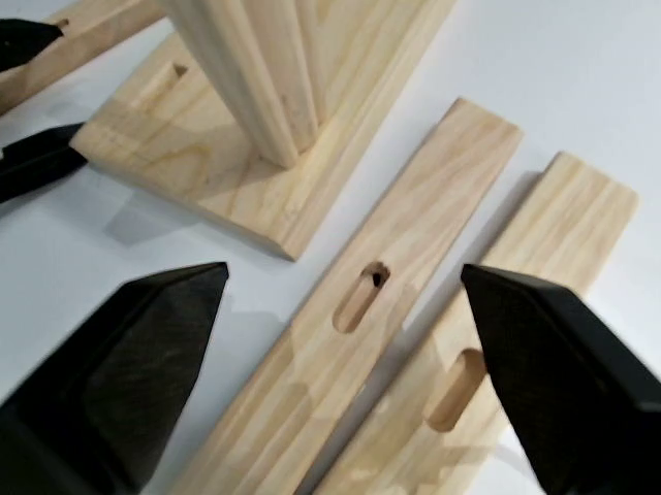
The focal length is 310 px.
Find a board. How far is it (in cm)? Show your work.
Position in the image: (266, 438)
Opposite edges: (315, 289), (389, 340)
Span in the image = √((389 − 315)² + (340 − 289)²) = 90 px
Actual span ≈ 3.5 cm
Distance = focal length × actual span / span in the image = 310 × 3.5 / 90 = 12.1 cm
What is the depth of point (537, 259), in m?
0.12
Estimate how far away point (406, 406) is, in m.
0.11
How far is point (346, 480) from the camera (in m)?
0.10
